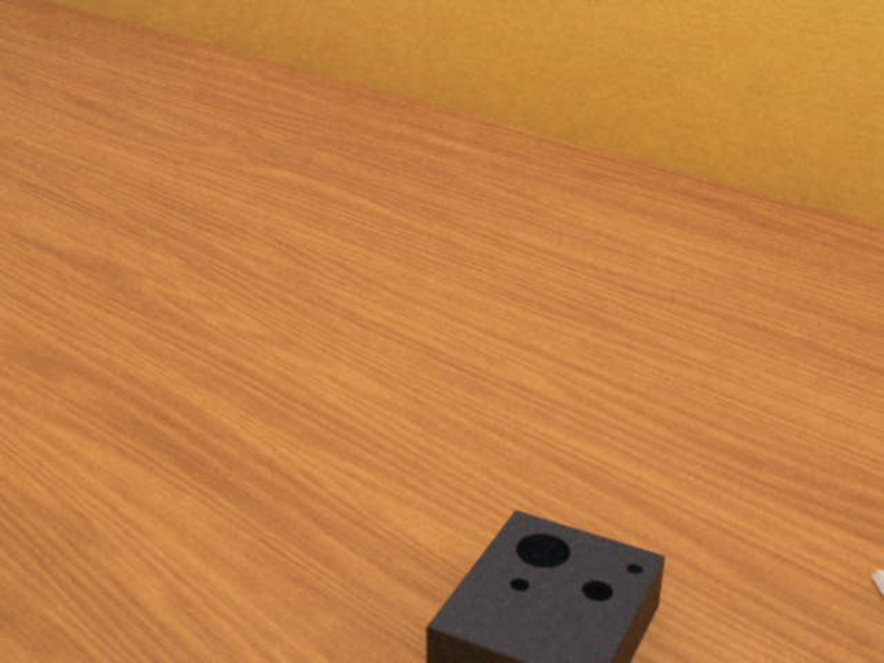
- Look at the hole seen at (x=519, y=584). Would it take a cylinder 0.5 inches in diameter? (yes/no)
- no
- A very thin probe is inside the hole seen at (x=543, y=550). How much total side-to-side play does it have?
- about 0.9 inches
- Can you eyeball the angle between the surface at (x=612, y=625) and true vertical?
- about 90°
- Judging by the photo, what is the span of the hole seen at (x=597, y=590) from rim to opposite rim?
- about 0.5 inches
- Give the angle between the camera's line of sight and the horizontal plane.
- about 27°
